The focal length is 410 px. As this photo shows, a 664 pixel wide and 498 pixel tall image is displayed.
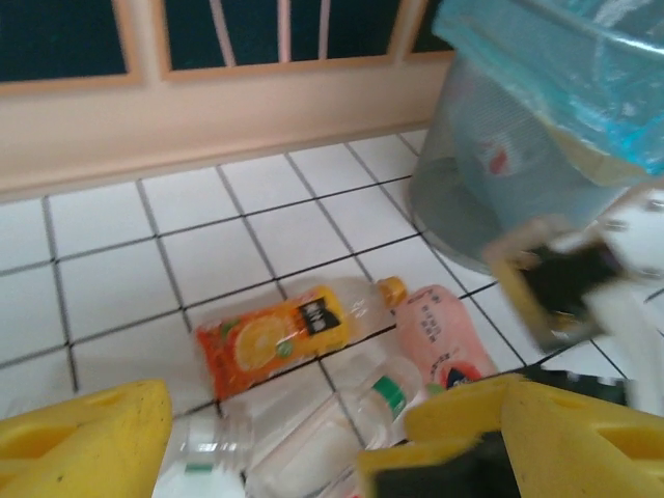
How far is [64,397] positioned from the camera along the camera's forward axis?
1.088 ft

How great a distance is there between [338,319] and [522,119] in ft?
0.75

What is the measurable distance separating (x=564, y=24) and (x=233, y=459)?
0.39 m

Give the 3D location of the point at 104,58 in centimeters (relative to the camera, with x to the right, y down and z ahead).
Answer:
(-23.7, -20.2, 42.6)

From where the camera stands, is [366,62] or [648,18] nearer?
[648,18]

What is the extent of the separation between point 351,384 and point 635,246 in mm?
312

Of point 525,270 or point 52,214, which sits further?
point 52,214

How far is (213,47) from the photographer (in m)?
0.47

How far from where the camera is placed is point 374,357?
40.4 cm

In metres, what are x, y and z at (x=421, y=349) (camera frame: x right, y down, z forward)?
(0.083, 0.089, 0.372)

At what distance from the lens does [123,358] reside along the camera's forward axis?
1.184ft

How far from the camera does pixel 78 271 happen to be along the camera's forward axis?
40.8 cm

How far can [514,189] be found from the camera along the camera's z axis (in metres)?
0.39

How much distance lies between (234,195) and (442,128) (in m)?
0.26

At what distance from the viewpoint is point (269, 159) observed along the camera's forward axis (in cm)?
57.0

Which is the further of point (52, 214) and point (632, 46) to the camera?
point (52, 214)

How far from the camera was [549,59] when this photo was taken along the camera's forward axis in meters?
0.29
